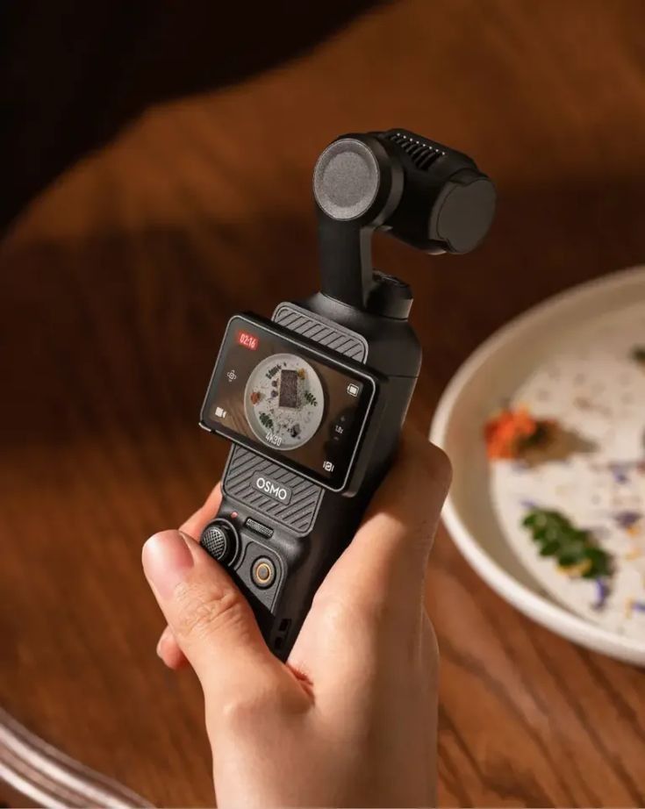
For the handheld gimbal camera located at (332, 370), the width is 2 in.
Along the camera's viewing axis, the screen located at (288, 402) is 16 in out.
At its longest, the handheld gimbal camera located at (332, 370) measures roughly 5 in.
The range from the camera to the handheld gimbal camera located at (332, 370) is 16 in.
